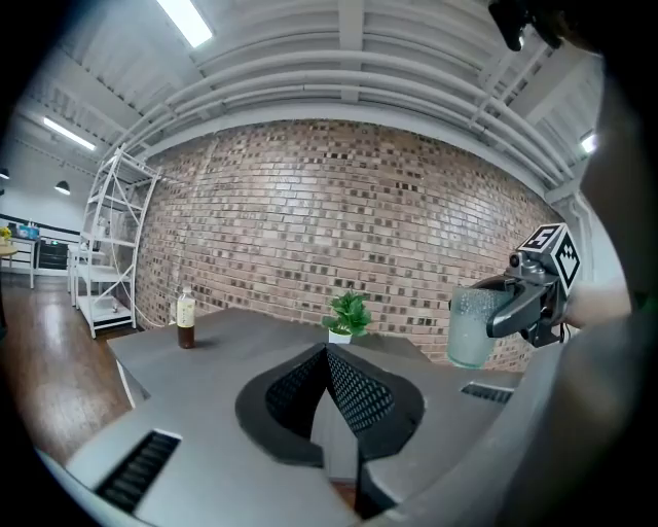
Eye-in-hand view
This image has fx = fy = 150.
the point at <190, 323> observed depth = 16 in
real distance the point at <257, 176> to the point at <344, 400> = 52 in
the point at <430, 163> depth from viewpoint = 38 in
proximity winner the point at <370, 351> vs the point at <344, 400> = the point at <344, 400>
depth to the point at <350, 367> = 3 in
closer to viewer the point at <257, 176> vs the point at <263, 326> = the point at <263, 326>
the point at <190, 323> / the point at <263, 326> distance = 16 in
